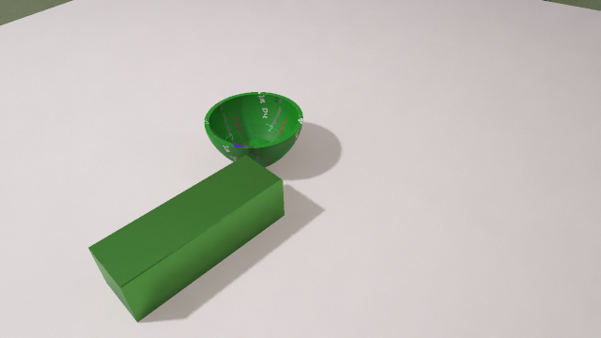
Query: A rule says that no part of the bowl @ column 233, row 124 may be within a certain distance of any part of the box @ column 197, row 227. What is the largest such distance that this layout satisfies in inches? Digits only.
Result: 0.2
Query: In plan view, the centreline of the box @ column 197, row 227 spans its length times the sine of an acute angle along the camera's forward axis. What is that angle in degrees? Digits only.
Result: 45
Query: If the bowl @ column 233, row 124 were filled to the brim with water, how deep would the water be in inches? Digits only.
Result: 1.6
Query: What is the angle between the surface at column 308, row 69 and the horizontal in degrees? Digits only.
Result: 0
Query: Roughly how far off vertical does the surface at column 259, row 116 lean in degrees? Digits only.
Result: 30
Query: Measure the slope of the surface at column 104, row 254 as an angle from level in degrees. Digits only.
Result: 0
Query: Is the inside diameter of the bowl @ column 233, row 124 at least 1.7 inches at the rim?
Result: yes
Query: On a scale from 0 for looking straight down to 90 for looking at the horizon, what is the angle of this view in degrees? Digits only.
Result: 49
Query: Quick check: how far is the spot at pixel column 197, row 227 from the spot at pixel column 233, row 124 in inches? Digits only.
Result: 6.3
